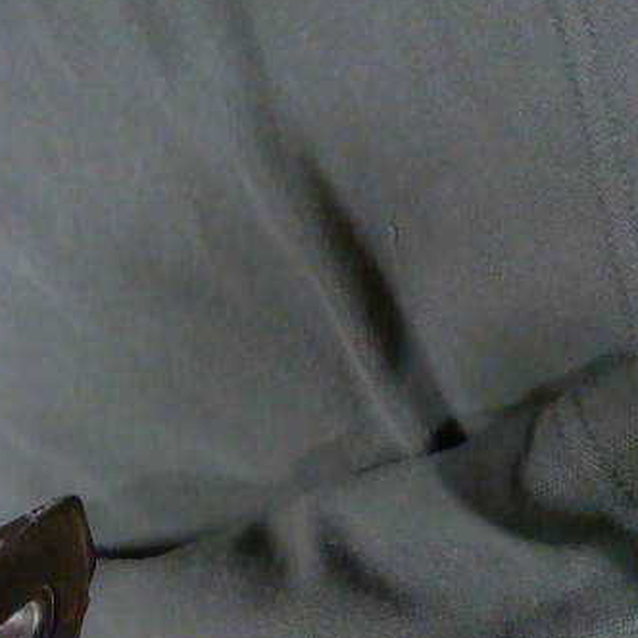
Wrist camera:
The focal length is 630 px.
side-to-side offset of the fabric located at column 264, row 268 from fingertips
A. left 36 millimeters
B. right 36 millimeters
A.
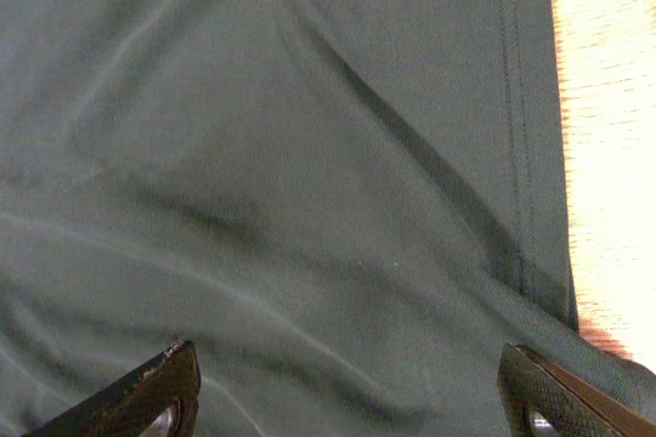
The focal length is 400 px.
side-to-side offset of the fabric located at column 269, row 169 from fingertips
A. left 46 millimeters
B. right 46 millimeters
A.
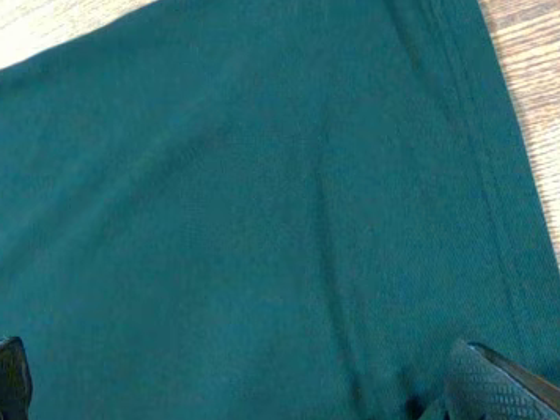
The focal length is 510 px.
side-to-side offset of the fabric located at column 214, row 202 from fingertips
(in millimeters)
left 19 millimeters
